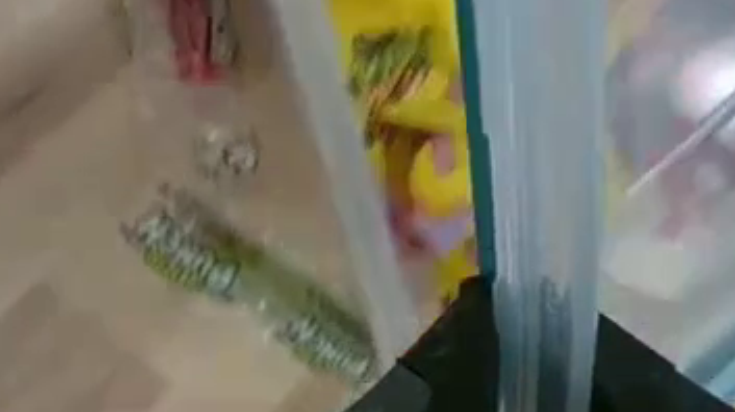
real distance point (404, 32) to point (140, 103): 0.08 m
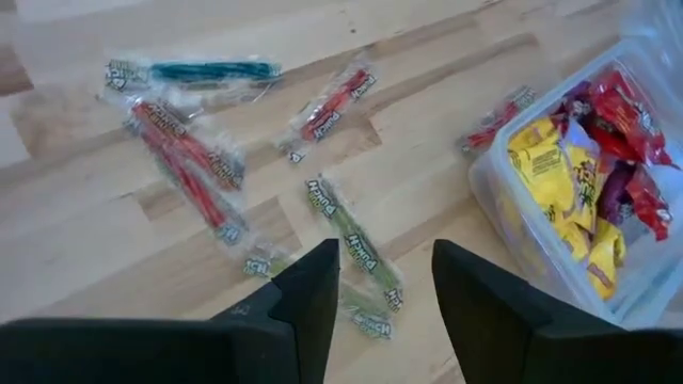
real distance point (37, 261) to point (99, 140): 0.08 m
